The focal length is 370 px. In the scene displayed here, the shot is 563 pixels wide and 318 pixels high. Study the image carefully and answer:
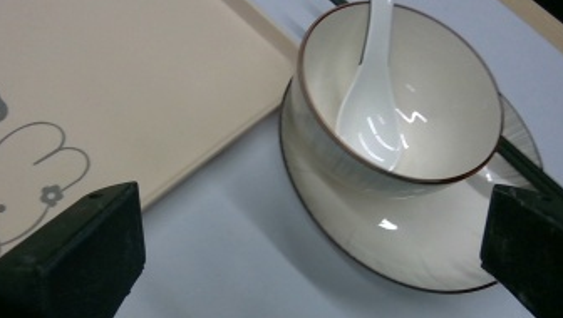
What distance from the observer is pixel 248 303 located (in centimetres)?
19.4

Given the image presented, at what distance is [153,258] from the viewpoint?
194mm

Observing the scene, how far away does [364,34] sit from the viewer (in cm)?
21.9

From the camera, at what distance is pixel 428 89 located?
0.238 metres

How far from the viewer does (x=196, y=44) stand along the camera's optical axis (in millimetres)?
259

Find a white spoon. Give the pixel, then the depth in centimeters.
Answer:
(371, 99), 22.5 centimeters

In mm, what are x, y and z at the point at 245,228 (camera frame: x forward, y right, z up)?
(213, -21, -41)

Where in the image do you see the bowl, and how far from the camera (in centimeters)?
(399, 99), 24.9 centimeters

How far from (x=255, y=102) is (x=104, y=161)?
0.333 feet

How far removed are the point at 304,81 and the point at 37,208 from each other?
155mm

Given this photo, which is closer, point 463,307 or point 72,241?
point 72,241

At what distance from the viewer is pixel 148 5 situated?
26.8 cm

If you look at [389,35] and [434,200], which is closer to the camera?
[389,35]

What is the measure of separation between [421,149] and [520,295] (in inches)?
6.50

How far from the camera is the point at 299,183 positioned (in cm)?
20.3

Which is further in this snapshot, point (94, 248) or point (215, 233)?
point (215, 233)

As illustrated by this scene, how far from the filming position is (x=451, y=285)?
0.644 feet

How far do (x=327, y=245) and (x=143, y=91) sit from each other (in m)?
0.153

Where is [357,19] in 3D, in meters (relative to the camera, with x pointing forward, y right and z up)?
(0.215, 0.044, 0.081)
